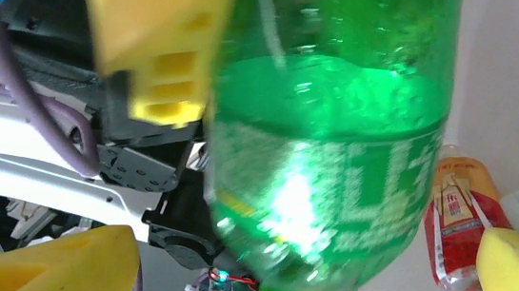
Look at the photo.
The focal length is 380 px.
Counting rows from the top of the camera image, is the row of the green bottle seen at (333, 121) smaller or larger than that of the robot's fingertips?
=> Smaller.
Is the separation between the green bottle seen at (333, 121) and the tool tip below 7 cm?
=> Yes.
